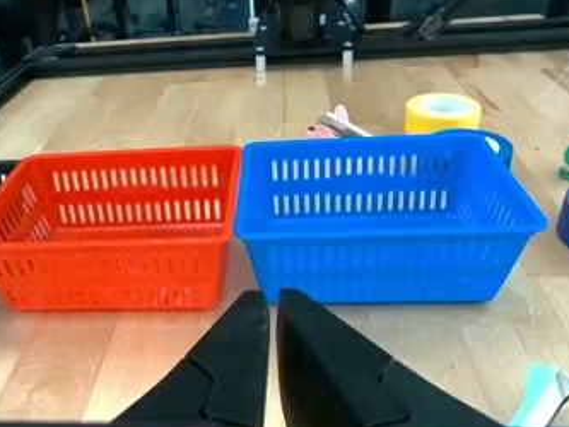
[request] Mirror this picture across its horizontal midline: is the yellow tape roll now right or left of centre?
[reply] right
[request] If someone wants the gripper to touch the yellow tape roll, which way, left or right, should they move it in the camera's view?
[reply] right
